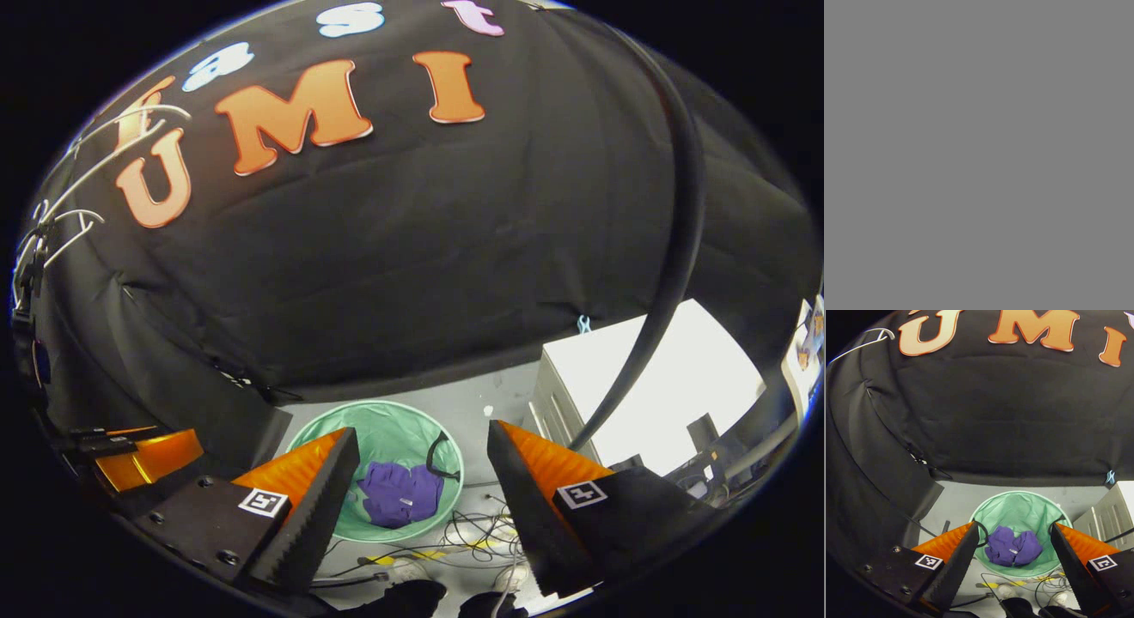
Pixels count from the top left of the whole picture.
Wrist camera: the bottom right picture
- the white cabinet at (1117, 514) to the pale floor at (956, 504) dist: 91.4 cm
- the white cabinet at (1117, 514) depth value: 34.9 cm
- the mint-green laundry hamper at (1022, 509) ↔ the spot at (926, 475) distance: 66.3 cm
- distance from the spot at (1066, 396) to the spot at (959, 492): 93.9 cm
